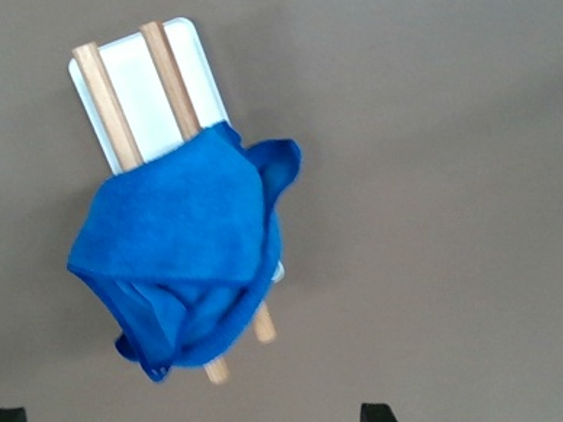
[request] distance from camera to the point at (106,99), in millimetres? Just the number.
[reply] 325
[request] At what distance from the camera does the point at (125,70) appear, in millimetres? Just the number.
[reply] 447
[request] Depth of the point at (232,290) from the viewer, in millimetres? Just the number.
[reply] 381
